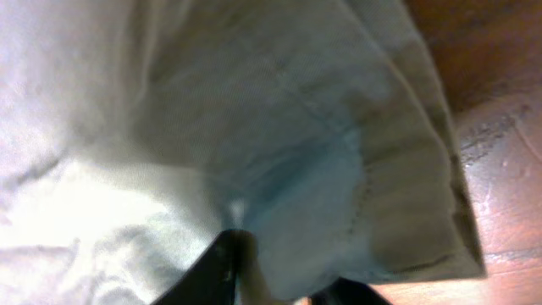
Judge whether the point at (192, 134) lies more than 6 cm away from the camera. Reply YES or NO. YES
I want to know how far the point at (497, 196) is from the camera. approximately 6.8 cm
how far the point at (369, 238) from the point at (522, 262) approximately 4.3 cm
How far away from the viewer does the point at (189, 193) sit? approximately 9.3 cm
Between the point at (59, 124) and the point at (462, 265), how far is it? approximately 13.7 cm
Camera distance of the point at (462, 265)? approximately 8.1 cm
